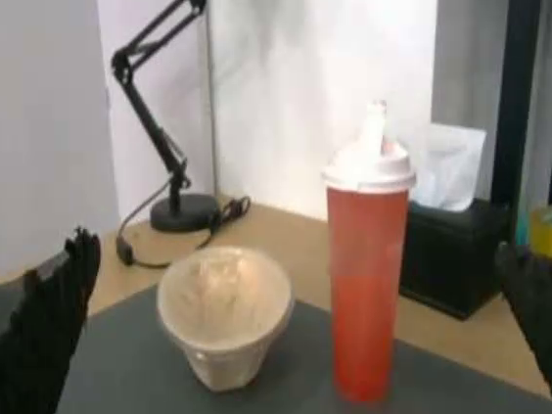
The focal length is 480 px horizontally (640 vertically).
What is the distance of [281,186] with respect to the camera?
104.6 cm

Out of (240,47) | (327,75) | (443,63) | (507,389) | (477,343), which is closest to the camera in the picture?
(507,389)

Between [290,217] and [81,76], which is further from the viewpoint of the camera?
[81,76]

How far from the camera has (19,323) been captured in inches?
3.16

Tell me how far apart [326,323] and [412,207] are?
7.48 inches

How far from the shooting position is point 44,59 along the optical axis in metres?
1.200

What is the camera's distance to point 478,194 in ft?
3.108

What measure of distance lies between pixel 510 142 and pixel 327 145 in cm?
32.5

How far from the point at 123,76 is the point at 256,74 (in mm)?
281

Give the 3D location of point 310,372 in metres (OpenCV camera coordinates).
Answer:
(0.037, 0.134, 0.506)

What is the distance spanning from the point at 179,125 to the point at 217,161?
11.3 centimetres

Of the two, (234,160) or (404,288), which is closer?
(404,288)

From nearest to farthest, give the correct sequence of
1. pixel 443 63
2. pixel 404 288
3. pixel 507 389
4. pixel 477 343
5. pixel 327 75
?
pixel 507 389 < pixel 477 343 < pixel 404 288 < pixel 443 63 < pixel 327 75

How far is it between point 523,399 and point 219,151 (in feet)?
2.735

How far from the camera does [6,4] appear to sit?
1.122 meters

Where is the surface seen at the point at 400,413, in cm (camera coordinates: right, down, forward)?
(11.9, 14.8, 44.9)

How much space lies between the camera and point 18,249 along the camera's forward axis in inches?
47.03

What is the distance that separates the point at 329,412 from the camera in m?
0.452

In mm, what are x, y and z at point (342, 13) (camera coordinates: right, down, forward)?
(119, -265, 892)

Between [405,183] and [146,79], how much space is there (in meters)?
0.910

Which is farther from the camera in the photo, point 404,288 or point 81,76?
point 81,76

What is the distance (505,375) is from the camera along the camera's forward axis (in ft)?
1.673

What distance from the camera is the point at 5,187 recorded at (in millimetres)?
1156
